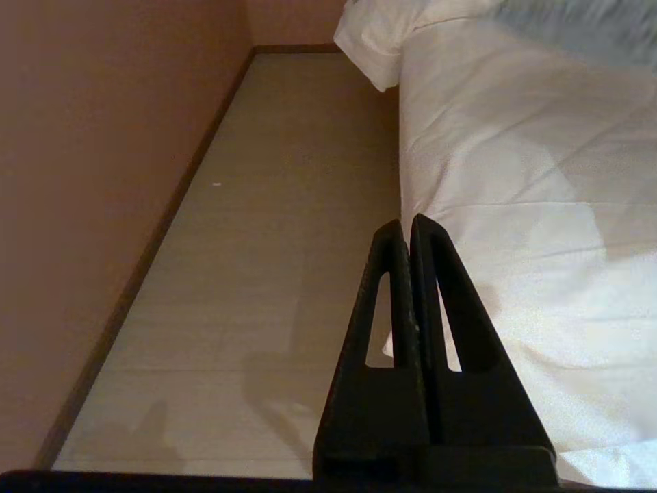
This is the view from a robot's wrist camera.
Is pixel (256, 84) more distant from the camera than 3 metres?
No

how far is it pixel (330, 282) to pixel (256, 84)
About 1.19 metres

Is pixel (300, 67) in front of pixel (89, 287), as seen from the camera?
No

Pixel (330, 282) is how far from the camera?
About 1.21 metres

